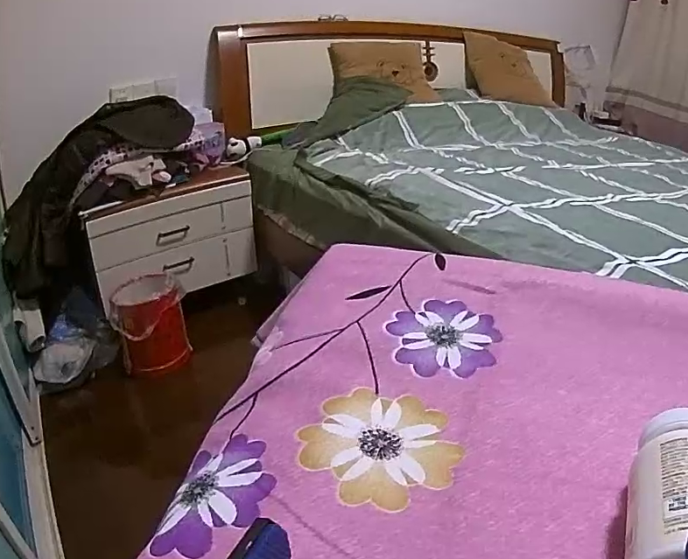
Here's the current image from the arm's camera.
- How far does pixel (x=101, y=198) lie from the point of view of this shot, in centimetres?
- Approximately 161.7 cm.
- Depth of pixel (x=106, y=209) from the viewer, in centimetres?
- Roughly 160.6 cm from the viewpoint.
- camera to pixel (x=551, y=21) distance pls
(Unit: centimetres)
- Looks like 271.2 cm.
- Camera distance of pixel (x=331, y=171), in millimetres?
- It's roughly 1539 mm from the lens.
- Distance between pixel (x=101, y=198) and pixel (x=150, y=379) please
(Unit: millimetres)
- Around 595 mm.
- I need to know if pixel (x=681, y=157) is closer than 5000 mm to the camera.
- yes
